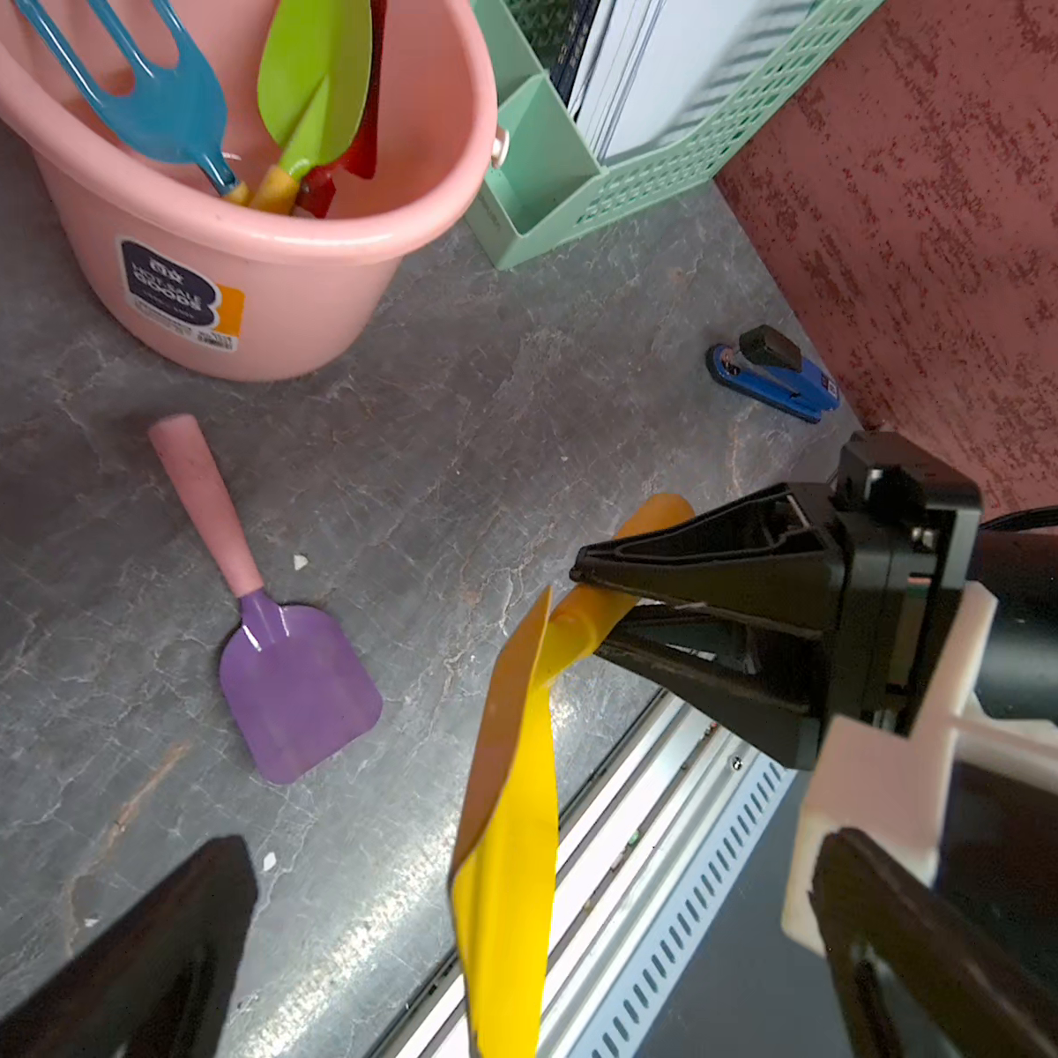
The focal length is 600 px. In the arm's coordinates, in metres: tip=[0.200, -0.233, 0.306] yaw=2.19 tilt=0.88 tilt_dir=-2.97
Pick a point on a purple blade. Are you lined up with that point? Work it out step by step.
Purple blade: pixel (302, 692)
Going straight down, the gripper lands at: (459, 829)
Offset right in the image ≈ -0.003 m
Offset up in the image ≈ 0.035 m
Image right, in the arm's axes = (cos(yaw), sin(yaw)) = (cos(2.19), sin(2.19)) = (-0.580, 0.814)
Image up, in the arm's axes = (-sin(yaw), cos(yaw)) = (-0.814, -0.580)
Move = offset right × image right + offset up × image up = -0.003 × (-0.580, 0.814) + 0.035 × (-0.814, -0.580) = (-0.027, -0.023) m
Target = tip + move = (0.200, -0.233) + (-0.027, -0.023) = (0.173, -0.256) m
Length of the move = √((-0.027)² + (-0.023)²) = 0.035 m
Lined up (within 0.02 m)? 0.035 ≥ 0.02, so no
